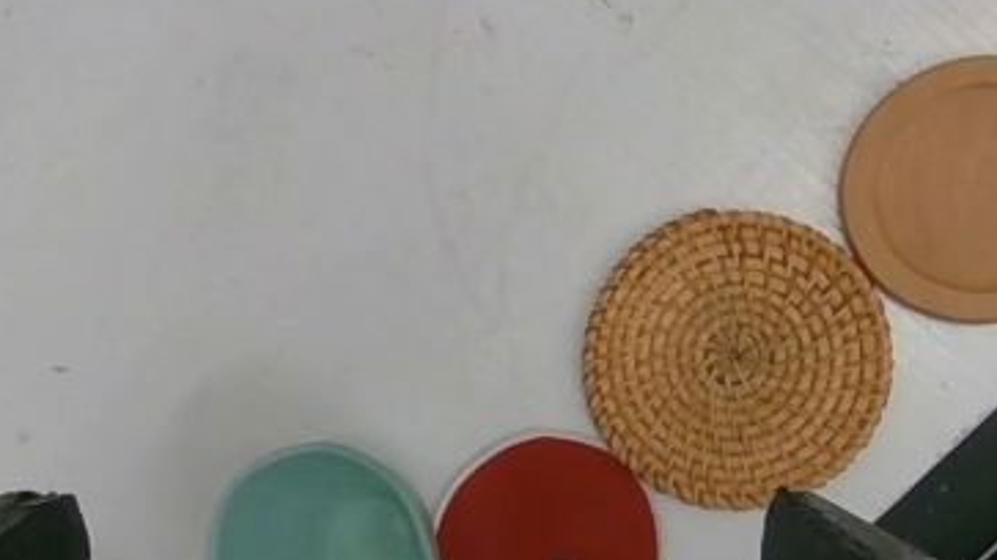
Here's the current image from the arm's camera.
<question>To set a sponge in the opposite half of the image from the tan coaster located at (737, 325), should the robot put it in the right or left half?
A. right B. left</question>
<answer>B</answer>
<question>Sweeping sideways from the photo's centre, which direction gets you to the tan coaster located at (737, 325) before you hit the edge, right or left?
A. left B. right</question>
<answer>B</answer>
